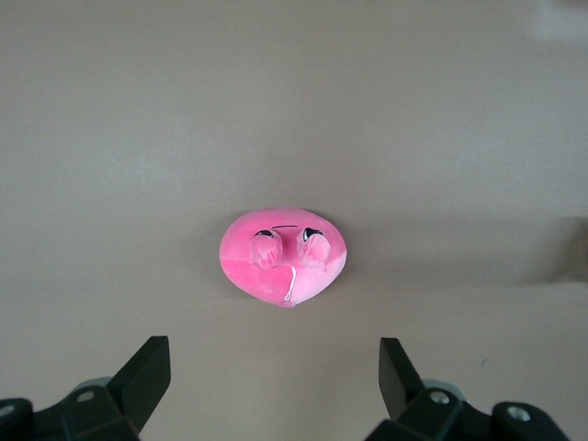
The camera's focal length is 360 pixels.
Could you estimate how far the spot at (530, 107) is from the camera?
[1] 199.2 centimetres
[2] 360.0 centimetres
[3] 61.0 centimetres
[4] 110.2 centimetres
3
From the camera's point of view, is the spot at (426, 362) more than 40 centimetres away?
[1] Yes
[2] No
1
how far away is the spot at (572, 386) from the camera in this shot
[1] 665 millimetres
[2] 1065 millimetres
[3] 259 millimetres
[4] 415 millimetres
1
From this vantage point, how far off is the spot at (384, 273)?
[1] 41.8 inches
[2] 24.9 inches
2
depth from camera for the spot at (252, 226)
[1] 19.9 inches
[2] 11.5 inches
1
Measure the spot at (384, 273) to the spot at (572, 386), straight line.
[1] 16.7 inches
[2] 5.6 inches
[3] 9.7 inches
1
